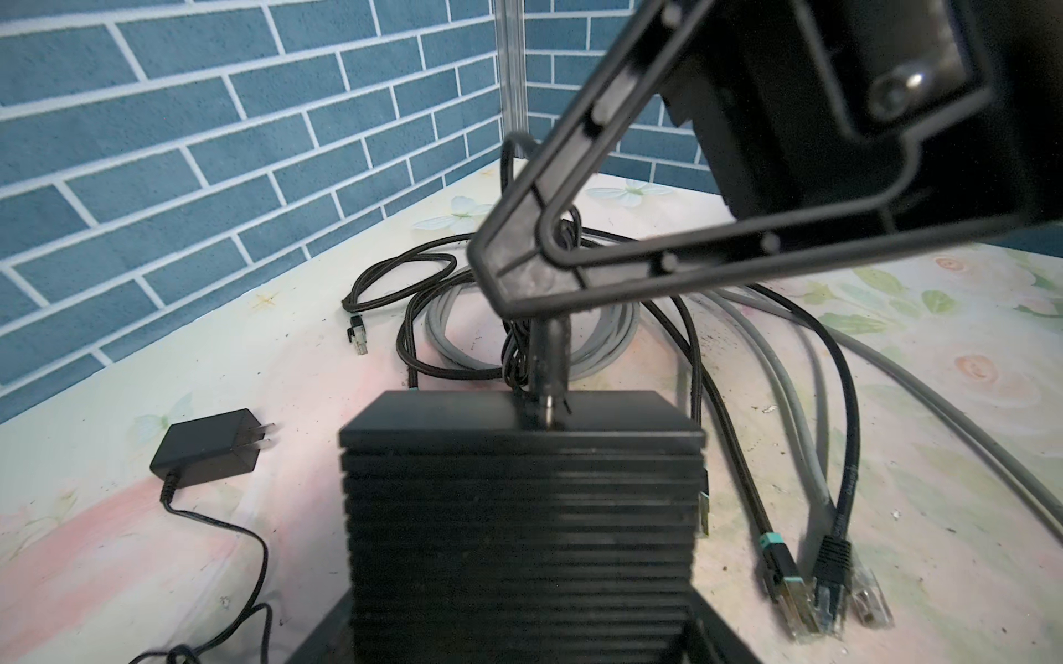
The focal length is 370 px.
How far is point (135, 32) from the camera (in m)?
0.303
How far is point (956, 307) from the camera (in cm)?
31.5
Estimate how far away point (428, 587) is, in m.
0.068
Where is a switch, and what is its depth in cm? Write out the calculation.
Location: (518, 518)
Edges: (346, 526), (698, 526)
Apparent span = 698 - 346 = 352 px
True span ~ 6.3 cm
Distance = focal length * true span / apparent span = 370 * 6.3 / 352 = 6.6 cm
